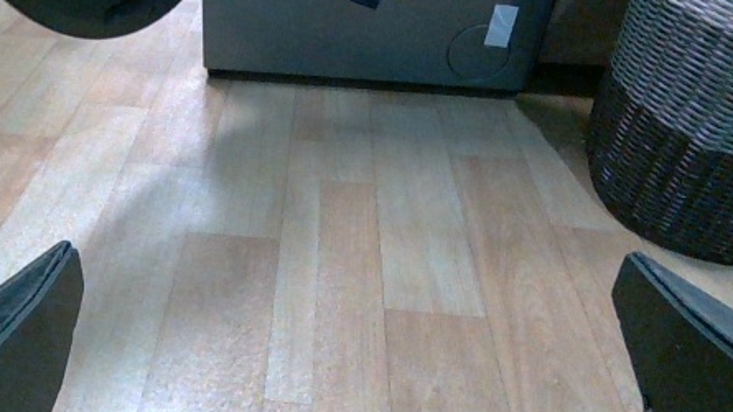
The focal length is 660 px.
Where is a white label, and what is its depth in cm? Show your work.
Location: (503, 20)
Edges: (495, 46), (508, 5)
Span in the image = sqrt((508 - 495)^2 + (46 - 5)^2) = 43 px
Real span: about 7.4 cm
Distance = focal length * real span / span in the image = 660 * 7.4 / 43 = 113.6 cm
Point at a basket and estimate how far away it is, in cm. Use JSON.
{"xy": [697, 144], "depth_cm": 86.4}
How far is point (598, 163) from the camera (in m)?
1.03
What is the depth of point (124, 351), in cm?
72.9
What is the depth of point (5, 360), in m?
0.08
